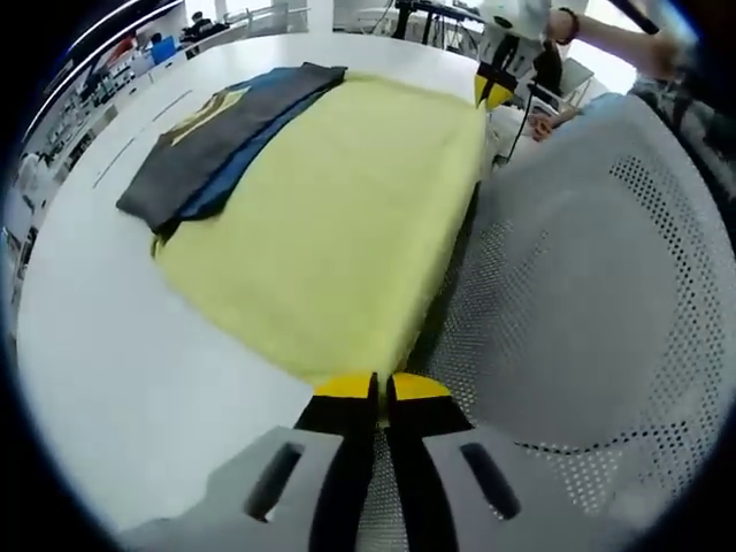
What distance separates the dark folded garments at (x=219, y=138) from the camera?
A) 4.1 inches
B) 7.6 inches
B
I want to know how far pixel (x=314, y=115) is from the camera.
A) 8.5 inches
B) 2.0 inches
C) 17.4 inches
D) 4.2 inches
A
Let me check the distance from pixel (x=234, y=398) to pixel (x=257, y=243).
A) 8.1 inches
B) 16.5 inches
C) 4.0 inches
C
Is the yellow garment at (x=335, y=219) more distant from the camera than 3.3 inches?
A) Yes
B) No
A
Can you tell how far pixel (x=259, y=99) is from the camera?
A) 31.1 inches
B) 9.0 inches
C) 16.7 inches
B
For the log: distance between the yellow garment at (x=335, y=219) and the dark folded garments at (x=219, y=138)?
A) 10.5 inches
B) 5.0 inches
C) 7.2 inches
C
